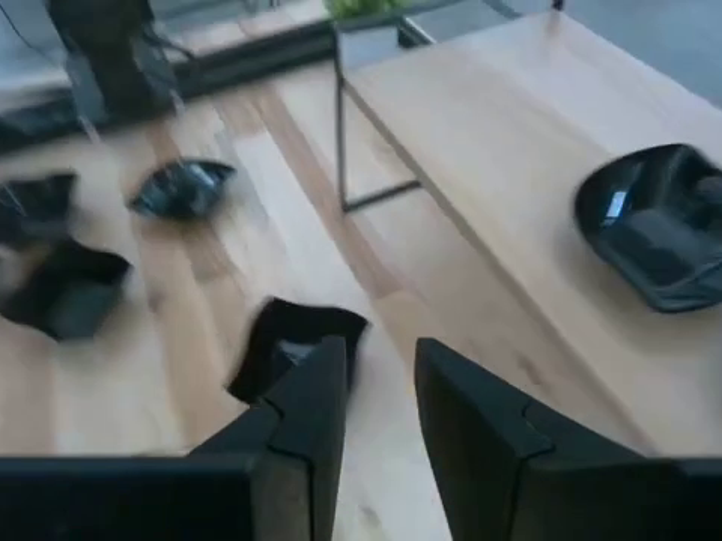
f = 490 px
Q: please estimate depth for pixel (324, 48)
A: Close to 64.9 centimetres.
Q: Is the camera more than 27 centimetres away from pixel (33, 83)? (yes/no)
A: yes
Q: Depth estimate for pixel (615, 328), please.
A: I'd say 22.9 centimetres.
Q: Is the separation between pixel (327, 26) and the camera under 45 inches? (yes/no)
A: yes
